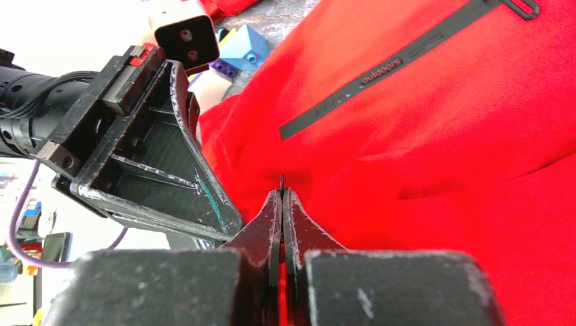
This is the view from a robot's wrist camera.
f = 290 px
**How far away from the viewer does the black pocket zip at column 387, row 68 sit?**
22.0 centimetres.

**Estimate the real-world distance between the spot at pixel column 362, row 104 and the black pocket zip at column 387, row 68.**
3.2 centimetres.

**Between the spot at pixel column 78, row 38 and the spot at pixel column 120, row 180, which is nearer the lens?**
The spot at pixel column 120, row 180.

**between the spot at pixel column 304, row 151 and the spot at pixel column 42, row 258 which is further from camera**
The spot at pixel column 42, row 258.

